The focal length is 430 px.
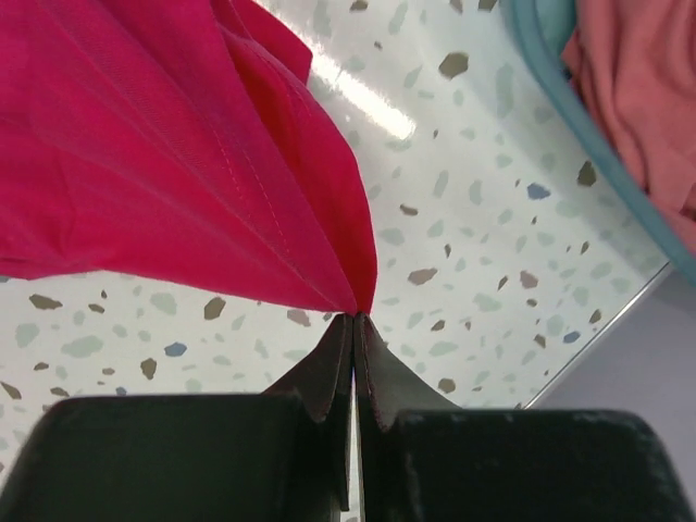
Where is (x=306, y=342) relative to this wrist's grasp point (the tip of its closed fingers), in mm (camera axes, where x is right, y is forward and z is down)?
(-38, 183, 40)

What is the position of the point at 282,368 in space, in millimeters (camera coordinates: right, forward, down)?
(-59, 339, 80)

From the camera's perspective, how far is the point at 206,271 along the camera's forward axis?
0.867ft

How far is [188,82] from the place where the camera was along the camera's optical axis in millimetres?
204

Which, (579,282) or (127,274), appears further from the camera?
(579,282)

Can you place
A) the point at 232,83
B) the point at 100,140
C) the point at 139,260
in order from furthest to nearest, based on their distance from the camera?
the point at 139,260, the point at 100,140, the point at 232,83

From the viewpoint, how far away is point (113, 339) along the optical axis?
0.304 m

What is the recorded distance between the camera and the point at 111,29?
0.649 ft

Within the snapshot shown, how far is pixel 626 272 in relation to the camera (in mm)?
357

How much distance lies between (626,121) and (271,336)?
0.894ft

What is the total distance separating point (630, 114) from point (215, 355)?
0.318 meters

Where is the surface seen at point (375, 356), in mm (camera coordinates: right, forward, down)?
(4, 99, 20)

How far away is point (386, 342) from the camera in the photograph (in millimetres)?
347

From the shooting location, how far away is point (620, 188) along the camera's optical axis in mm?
247

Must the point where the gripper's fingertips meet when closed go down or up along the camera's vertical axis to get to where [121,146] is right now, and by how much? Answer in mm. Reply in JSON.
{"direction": "up", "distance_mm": 83}

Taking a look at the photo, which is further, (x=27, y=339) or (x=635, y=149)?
(x=27, y=339)

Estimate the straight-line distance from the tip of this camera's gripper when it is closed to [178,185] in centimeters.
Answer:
14.0

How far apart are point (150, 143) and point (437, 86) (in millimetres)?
172

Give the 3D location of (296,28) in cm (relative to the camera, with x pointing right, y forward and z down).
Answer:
(-3.4, 24.1, -13.6)

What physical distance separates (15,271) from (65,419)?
0.295 m

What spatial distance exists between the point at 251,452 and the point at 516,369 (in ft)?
1.281

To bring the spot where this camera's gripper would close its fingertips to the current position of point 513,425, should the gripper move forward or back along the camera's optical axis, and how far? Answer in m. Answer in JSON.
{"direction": "back", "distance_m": 0.117}

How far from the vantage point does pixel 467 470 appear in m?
0.030

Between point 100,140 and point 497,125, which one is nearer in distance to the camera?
point 100,140

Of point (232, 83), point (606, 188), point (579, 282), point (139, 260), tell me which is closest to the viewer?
point (232, 83)

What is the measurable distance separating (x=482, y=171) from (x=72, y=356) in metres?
0.320

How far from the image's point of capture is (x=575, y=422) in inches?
1.28
